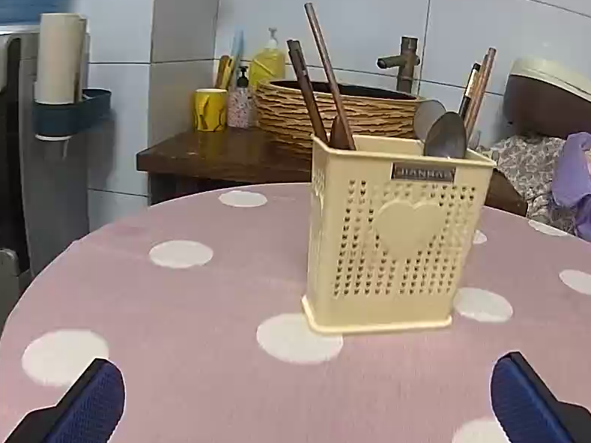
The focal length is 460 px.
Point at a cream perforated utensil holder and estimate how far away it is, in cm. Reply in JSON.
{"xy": [395, 217], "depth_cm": 34.0}
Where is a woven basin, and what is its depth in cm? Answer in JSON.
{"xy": [379, 112], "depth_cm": 84.3}
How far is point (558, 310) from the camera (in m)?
0.433
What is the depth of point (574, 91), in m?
0.924
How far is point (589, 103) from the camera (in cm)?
92.2
